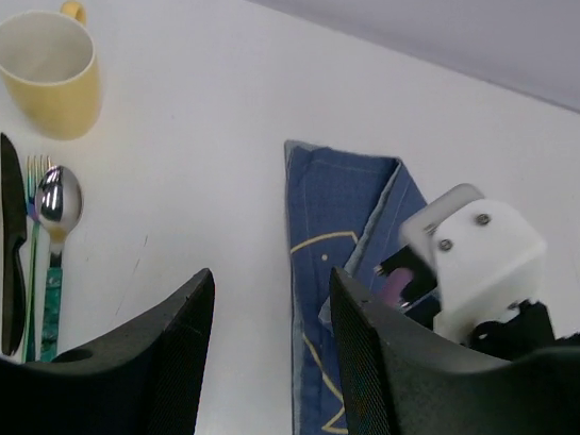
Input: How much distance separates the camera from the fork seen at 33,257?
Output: approximately 0.363 metres
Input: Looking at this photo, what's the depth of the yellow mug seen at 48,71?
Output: approximately 0.387 metres
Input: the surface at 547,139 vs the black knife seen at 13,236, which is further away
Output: the surface at 547,139
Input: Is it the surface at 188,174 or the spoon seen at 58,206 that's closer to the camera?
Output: the spoon seen at 58,206
